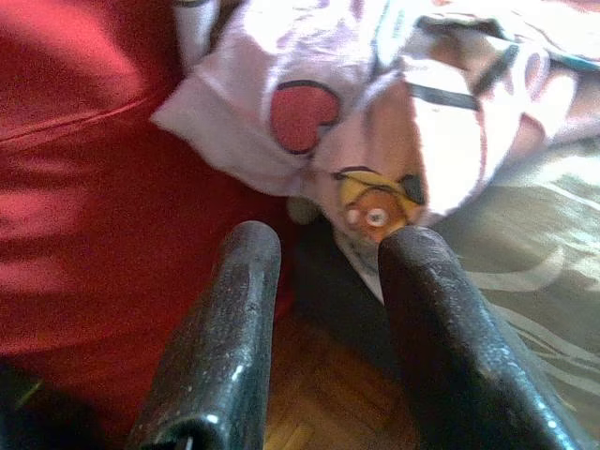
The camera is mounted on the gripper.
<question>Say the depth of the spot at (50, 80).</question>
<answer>22.1 cm</answer>
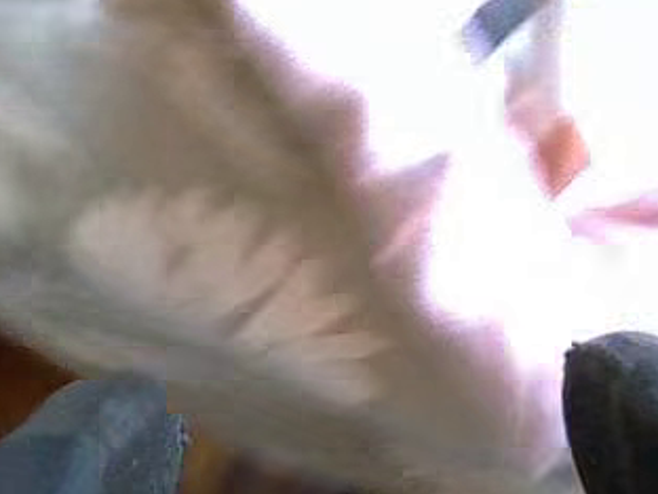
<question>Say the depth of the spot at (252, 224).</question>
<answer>25.1 cm</answer>
